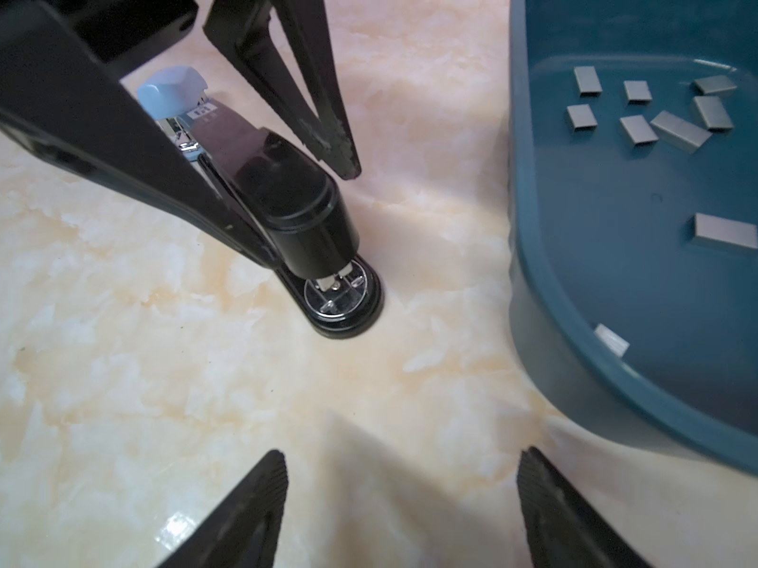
- With only the camera's flash lighting them and equally reflective surfaces, which should I tell someone will look dimmer, the black plastic stapler or the flat grey metal staples?
- the flat grey metal staples
- After a 90-degree clockwise rotation of the image, is the flat grey metal staples positioned below or above the black plastic stapler?
- below
- Which has fewer pixel columns between it and the image's left edge: the black plastic stapler or the flat grey metal staples?
- the black plastic stapler
- In a depth map coloured red for near and blue for far, would the black plastic stapler be bluer than the flat grey metal staples?
- no
